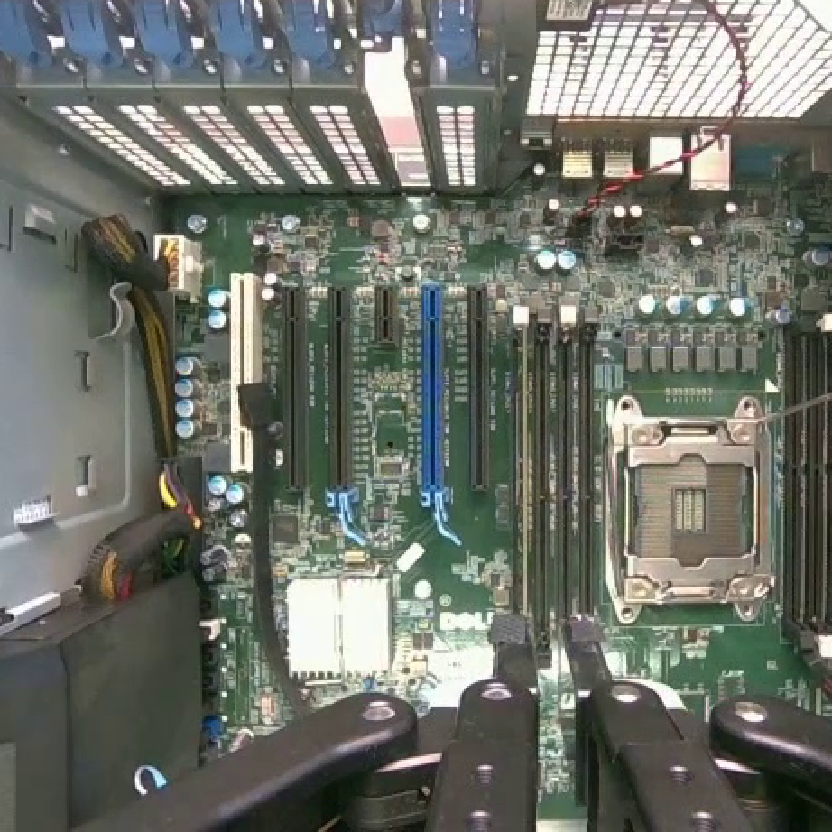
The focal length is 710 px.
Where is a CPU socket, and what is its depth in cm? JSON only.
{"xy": [690, 479], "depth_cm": 32.1}
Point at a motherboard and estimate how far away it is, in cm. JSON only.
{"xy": [536, 388], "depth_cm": 32.0}
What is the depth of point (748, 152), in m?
0.312
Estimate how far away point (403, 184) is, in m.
0.308
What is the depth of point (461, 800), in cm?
7.7
